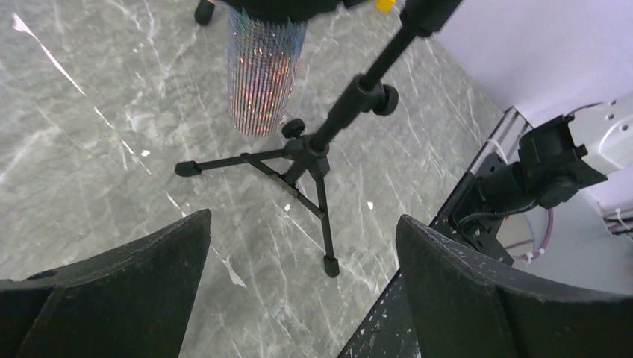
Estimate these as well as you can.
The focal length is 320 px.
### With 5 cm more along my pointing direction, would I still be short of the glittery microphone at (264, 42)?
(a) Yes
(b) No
a

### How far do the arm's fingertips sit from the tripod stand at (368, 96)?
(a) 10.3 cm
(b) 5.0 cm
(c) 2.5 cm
a

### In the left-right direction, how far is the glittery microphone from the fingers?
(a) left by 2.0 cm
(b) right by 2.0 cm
a

